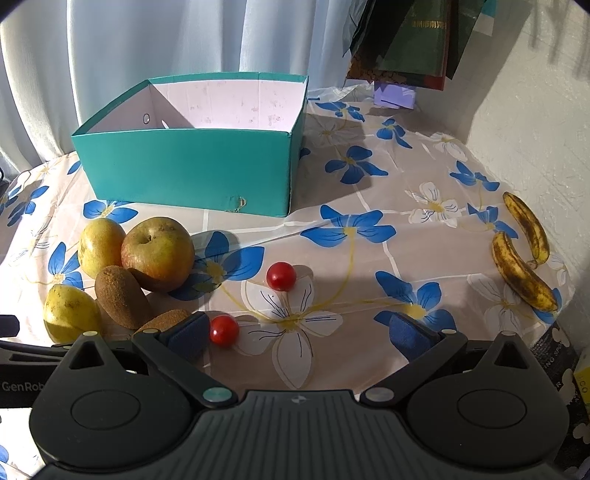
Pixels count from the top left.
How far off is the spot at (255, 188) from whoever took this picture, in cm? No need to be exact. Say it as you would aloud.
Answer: Twenty-eight centimetres
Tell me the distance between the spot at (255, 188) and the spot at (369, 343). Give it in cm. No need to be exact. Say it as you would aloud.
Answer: Nineteen centimetres
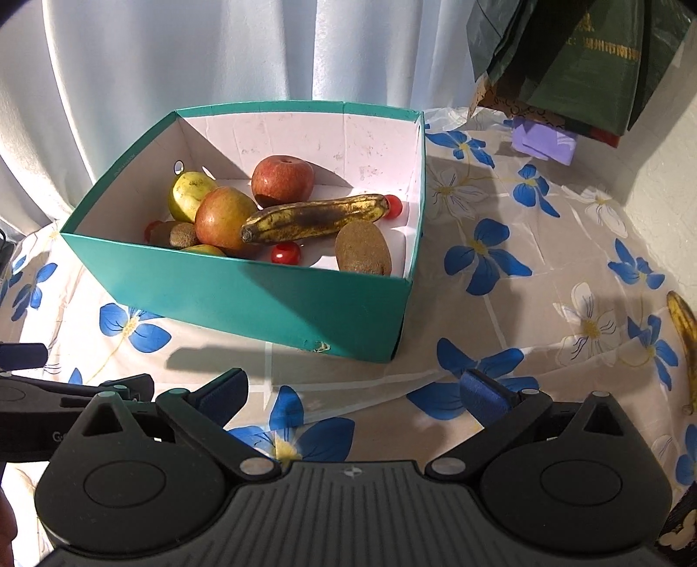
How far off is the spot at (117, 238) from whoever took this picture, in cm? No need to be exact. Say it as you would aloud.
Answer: Twenty-six centimetres
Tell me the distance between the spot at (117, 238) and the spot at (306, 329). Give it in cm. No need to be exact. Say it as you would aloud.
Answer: Twenty-two centimetres
